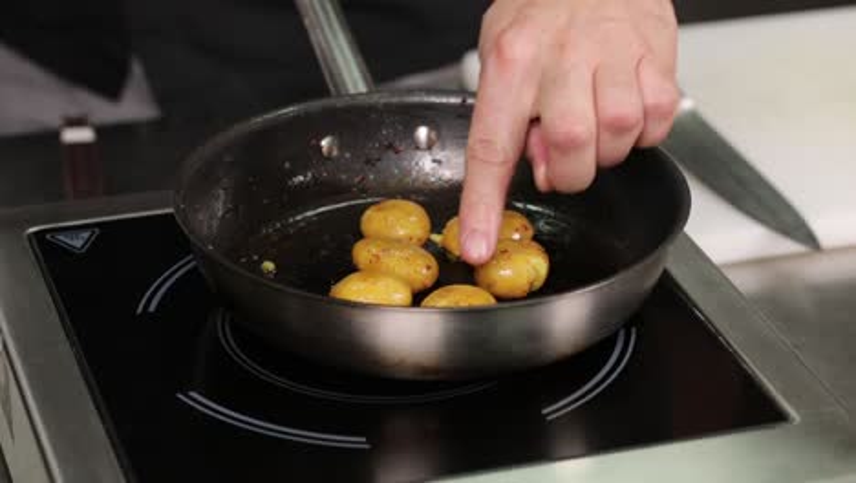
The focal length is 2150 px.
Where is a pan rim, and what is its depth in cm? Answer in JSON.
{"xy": [395, 97], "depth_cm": 104.0}
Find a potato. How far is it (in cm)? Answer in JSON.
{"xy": [505, 231], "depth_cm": 99.7}
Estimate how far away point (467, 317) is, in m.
0.864
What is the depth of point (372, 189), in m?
1.069
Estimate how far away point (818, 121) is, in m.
1.240
